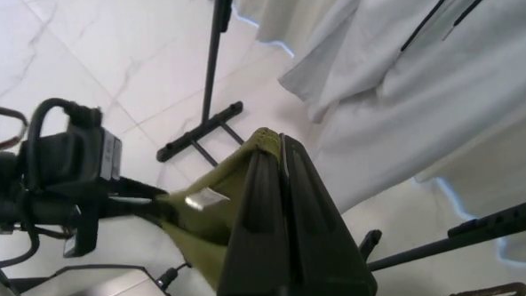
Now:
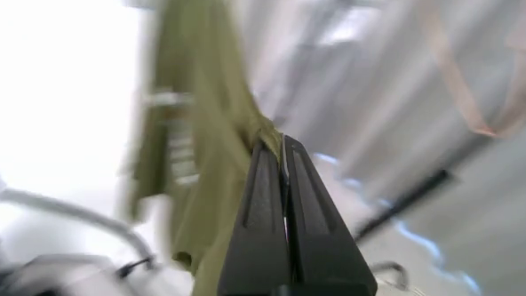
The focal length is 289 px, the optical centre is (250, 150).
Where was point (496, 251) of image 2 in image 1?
out of view
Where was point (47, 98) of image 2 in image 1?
[51, 69]
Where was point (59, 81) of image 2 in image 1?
[63, 48]
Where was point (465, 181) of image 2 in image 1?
out of view
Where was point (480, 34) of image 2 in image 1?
out of view
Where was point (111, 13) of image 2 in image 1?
out of view
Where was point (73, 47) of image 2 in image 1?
[74, 7]
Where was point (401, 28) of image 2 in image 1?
out of view
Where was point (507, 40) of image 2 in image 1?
out of view
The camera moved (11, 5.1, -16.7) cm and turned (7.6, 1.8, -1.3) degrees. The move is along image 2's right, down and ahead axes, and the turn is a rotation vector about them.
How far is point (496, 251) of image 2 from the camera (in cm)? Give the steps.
In image 1: out of view, so can't triangulate
Depth ≈ 107.5 cm
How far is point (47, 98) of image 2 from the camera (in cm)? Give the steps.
In image 1: (51, 69)
Lens distortion: small
With the camera's turn undone = (51, 69) rotated by (-7.6, -1.8, 1.3) degrees = (45, 103)
Parallax in y = 103 − 98 = 5 px, too small to triangulate
Depth ≈ 126.1 cm
